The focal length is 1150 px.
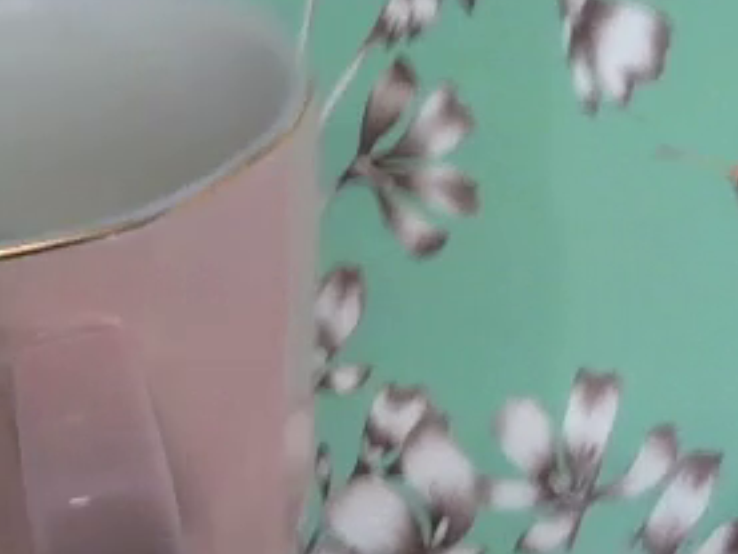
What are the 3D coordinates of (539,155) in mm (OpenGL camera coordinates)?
(40, 29, -293)

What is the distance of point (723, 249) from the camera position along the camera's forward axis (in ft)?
1.059

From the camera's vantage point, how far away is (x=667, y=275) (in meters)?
0.314

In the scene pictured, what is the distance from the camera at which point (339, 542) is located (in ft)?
0.892

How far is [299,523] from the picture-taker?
0.265 metres

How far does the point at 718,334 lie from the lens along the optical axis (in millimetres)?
323

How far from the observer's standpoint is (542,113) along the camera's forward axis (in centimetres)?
29.3

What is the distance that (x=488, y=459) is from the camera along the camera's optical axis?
0.291 metres

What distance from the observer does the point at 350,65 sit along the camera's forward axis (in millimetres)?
268

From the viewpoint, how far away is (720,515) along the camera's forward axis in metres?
0.328

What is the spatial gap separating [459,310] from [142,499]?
170 millimetres

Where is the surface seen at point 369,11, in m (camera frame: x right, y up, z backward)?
(-0.001, 0.059, -0.269)

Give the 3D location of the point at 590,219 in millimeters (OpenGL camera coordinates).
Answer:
(54, 14, -301)
